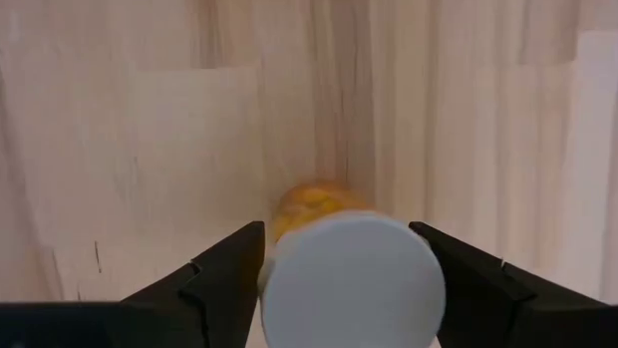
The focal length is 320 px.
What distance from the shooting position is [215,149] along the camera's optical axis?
0.132 metres

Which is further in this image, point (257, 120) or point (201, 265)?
point (257, 120)

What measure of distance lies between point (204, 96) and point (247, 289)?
0.263 feet

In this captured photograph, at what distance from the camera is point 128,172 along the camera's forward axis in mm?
130

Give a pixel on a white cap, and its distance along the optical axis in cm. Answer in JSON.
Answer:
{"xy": [349, 281], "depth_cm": 7.6}

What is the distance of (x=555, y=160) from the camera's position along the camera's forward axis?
14.9 centimetres

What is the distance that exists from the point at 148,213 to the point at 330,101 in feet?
0.291

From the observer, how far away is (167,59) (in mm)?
125

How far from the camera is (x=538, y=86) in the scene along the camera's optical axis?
14.3 cm

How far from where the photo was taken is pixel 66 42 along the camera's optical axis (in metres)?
0.121

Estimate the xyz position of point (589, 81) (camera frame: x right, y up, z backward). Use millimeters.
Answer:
(127, 42, -145)

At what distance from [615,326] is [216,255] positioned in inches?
2.82

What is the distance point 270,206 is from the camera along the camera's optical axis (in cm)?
13.8

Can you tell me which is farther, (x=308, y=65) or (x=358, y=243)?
(x=308, y=65)

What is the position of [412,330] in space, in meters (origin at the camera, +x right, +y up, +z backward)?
(0.025, -0.038, -0.078)

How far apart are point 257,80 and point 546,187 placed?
0.141m

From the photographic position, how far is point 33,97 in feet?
0.402

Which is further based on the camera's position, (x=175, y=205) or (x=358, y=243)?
(x=175, y=205)
